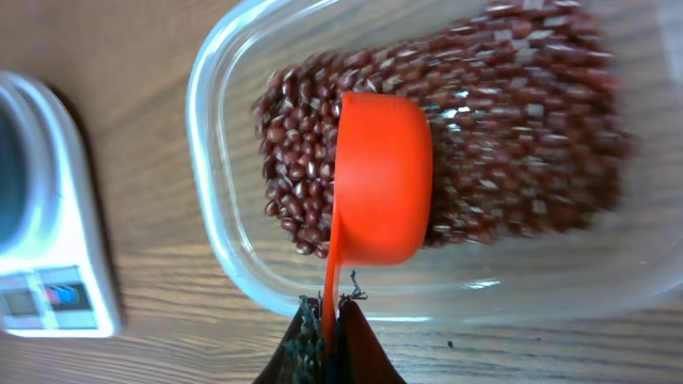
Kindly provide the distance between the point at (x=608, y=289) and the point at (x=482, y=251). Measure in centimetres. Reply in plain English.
My estimate is 5.1 centimetres.
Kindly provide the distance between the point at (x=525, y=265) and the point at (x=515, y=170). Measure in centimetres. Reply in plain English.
My estimate is 5.4 centimetres.
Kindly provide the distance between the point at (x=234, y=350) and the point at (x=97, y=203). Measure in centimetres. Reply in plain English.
My estimate is 16.7 centimetres.
